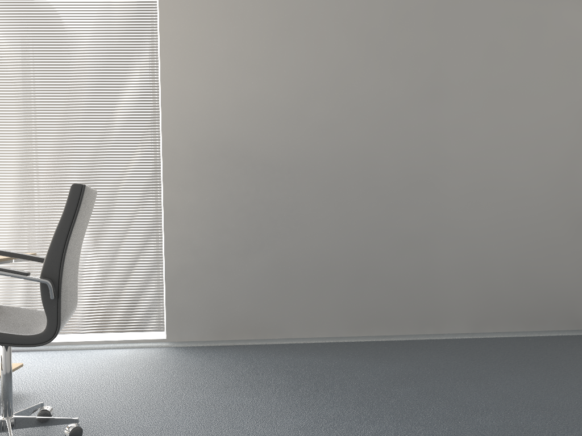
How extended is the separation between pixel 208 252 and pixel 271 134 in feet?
3.07

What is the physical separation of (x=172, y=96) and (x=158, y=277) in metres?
1.28

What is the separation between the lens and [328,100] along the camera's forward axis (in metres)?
3.56

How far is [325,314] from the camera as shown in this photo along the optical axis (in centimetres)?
358

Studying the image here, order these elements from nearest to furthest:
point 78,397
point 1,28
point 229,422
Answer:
1. point 229,422
2. point 78,397
3. point 1,28

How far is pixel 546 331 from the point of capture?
362cm

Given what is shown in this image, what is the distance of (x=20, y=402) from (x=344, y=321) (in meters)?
2.04

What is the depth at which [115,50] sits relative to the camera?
3.57 meters

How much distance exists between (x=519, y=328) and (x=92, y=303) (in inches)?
121

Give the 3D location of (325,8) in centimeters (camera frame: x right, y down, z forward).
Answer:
(24, -148, 355)

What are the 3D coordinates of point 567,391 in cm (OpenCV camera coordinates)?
(138, 87, 251)

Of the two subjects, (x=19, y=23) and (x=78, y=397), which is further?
(x=19, y=23)

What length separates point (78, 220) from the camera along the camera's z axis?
1953mm

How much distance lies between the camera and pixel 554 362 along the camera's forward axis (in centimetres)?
299

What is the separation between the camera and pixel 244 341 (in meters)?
3.54

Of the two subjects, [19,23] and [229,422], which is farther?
[19,23]

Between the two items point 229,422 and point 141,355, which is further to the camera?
point 141,355

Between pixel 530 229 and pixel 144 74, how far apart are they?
117 inches

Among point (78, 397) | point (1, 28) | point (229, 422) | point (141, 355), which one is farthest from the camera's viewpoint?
point (1, 28)

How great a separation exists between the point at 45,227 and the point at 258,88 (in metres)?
1.80

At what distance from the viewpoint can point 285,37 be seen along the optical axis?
355cm

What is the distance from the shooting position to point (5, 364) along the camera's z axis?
2007 mm

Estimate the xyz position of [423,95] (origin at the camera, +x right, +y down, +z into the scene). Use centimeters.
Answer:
(94, -88, 359)
